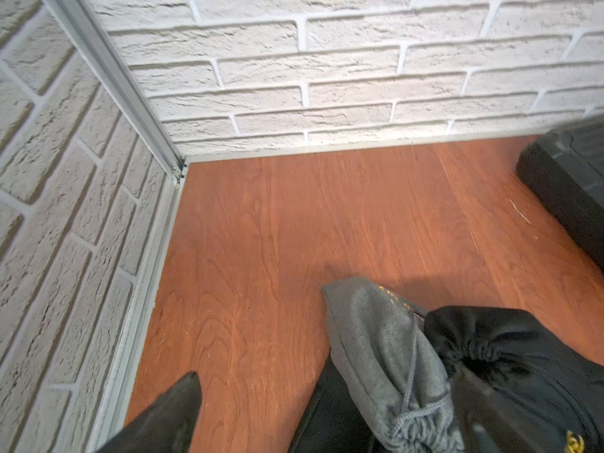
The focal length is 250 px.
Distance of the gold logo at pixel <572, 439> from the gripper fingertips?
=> Roughly 23.2 cm
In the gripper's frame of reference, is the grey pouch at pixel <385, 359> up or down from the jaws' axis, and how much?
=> Down: 9.1 cm
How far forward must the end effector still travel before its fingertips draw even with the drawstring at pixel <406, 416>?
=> Roughly 3.6 cm
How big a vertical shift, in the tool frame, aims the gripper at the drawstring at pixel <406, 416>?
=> Down: 8.6 cm
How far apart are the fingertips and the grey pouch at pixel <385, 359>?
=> Roughly 12.9 cm
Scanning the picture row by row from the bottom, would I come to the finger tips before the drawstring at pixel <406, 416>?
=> No
